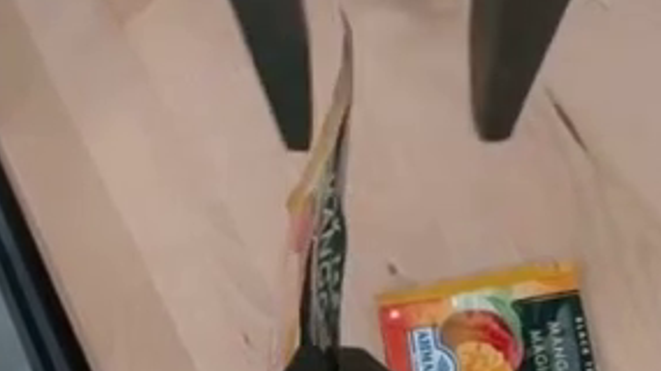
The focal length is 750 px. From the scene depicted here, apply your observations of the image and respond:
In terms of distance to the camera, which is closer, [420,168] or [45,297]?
[420,168]

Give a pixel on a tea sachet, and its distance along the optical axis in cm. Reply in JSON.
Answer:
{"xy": [325, 226], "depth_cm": 12.1}

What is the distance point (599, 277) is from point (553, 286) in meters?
0.017

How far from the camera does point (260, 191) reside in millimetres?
337

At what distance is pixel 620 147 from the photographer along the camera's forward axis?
293 mm

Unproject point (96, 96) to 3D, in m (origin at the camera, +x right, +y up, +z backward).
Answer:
(-0.121, 0.046, -0.385)

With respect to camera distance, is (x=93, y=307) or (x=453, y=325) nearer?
(x=453, y=325)

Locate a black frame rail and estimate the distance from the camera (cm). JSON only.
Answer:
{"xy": [35, 309], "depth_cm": 35.8}

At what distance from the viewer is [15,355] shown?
135.8 centimetres

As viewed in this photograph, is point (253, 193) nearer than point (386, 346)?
No

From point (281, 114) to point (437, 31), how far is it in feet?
0.746

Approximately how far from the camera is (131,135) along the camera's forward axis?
0.371 meters

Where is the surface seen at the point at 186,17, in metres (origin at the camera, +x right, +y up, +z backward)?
(-0.072, 0.082, -0.377)

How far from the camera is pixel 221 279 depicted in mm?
333

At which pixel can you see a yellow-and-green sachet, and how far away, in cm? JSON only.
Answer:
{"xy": [497, 360], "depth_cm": 28.1}

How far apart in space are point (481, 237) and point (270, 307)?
9.3cm

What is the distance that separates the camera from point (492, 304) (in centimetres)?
28.8

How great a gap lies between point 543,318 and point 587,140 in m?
0.071

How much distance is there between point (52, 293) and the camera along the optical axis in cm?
36.4

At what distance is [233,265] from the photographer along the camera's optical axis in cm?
33.3
